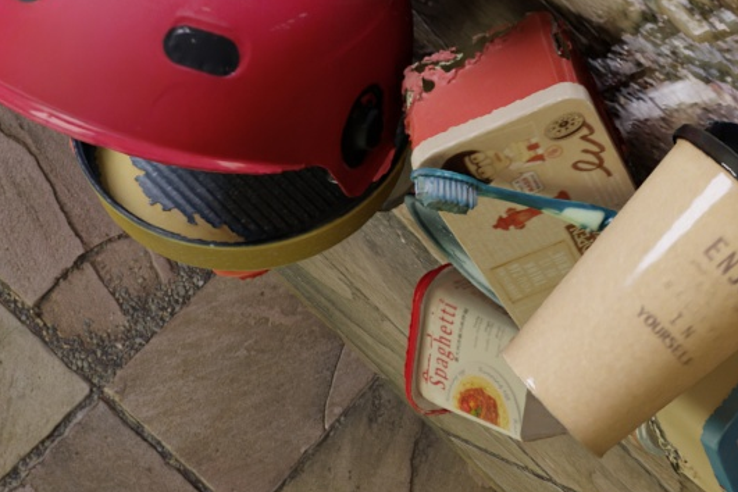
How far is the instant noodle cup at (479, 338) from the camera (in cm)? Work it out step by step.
Edge pixels: (443, 264), (526, 441)
Actual size ~ 14.1 cm
Size in the image = sqrt((526 - 443)**2 + (441 - 264)**2) = 195 px
Focal length ~ 1280 px
Depth = focal length * actual size / size in the image = 1280 * 14.1 / 195 = 92.6 cm
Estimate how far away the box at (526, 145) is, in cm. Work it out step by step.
Edge pixels: (416, 63), (540, 305)
Actual size ~ 13.2 cm
Size in the image = sqrt((540 - 416)**2 + (305 - 63)**2) = 272 px
Depth = focal length * actual size / size in the image = 1280 * 13.2 / 272 = 62.1 cm
